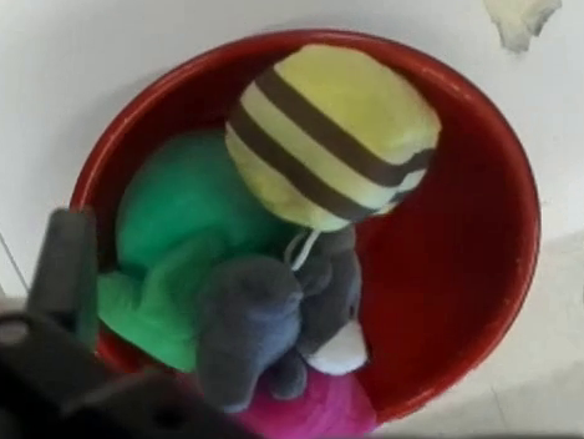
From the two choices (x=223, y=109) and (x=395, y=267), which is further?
(x=395, y=267)

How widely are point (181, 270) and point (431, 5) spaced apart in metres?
0.13

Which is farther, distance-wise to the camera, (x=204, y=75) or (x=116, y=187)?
(x=116, y=187)

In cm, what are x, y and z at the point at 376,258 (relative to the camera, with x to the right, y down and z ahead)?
(3.2, 1.5, 36.8)

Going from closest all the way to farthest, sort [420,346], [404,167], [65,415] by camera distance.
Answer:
[65,415]
[404,167]
[420,346]

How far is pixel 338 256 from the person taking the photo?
11.22 inches

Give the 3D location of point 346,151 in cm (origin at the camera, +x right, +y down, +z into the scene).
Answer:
(1.4, -1.8, 24.6)

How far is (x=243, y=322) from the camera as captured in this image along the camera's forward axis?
26.8 cm

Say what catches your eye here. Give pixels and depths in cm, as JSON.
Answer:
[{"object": "green toy", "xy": [189, 198], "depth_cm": 29.3}, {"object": "red bowl", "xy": [447, 237], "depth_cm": 34.9}]

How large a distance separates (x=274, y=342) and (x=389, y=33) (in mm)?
123

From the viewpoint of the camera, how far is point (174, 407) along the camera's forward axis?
0.09 meters

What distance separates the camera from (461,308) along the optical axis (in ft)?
1.13

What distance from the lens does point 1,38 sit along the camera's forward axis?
1.026 feet

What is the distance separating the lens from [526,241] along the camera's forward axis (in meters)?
0.32

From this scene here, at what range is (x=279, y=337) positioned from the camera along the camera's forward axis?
0.900 feet

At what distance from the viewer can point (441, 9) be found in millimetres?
327

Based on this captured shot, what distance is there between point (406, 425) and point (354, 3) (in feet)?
4.08

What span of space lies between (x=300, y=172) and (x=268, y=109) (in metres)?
0.02
